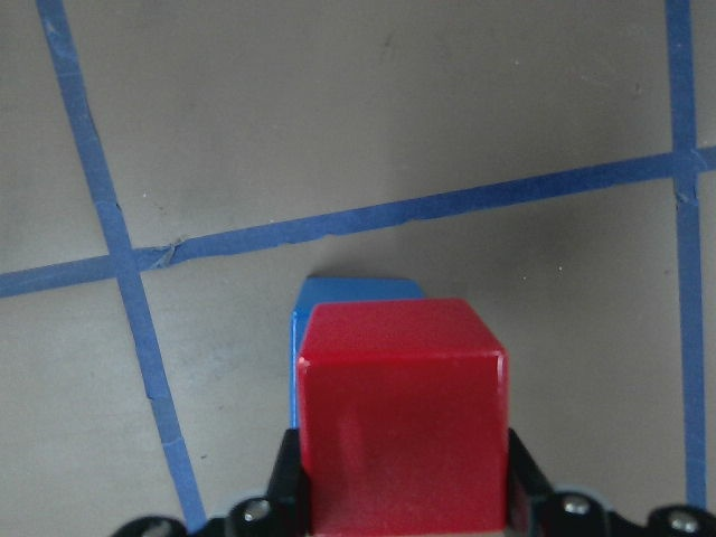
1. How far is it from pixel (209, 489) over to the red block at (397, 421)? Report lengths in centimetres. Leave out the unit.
15.9
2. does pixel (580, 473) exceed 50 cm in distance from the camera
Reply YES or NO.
NO
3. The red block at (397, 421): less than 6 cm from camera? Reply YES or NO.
NO
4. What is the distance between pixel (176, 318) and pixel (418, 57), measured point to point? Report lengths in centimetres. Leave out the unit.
14.8
